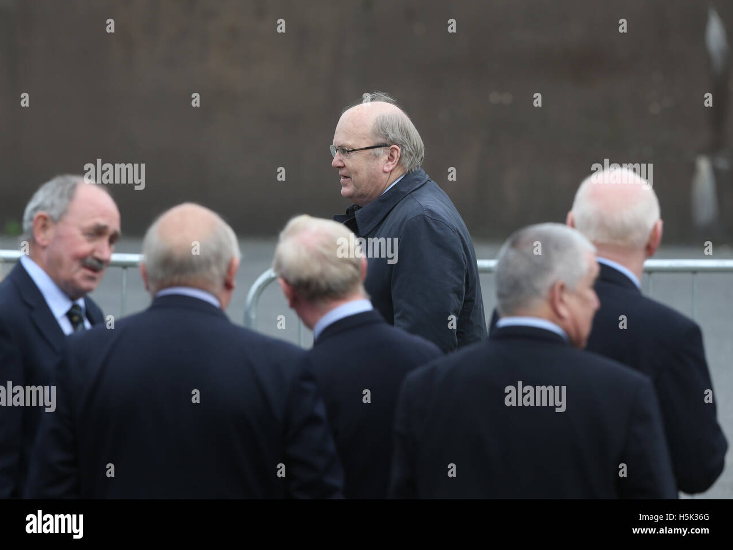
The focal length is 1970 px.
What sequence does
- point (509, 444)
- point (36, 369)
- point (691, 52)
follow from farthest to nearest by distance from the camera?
point (691, 52) → point (36, 369) → point (509, 444)

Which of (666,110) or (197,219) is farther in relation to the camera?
(666,110)

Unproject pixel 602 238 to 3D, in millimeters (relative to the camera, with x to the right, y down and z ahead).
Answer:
(731, -113, 6090)

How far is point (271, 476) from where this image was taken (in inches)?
207

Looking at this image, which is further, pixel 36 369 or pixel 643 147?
pixel 643 147

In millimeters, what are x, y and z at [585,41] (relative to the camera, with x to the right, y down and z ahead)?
(3256, -3476, 29295)

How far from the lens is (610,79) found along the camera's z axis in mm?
29561

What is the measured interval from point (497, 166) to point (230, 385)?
2540 cm

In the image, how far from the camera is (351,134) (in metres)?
8.75

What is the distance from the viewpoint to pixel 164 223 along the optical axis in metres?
5.41

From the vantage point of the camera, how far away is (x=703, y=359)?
5757 mm

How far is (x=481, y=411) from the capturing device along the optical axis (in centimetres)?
497

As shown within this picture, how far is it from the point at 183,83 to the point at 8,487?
24.6 metres

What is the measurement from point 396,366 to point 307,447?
0.55 metres

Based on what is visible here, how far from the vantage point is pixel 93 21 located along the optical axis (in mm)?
29455

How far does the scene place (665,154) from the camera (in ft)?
98.4

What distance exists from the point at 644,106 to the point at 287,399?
2497 centimetres

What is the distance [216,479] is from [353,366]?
63cm

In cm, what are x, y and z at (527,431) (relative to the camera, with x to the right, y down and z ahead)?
(40, 39, 493)

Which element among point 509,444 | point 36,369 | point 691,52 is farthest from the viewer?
point 691,52

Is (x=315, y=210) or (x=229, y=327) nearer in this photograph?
(x=229, y=327)

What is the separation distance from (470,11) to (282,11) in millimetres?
2801

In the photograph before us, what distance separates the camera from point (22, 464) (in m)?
5.88
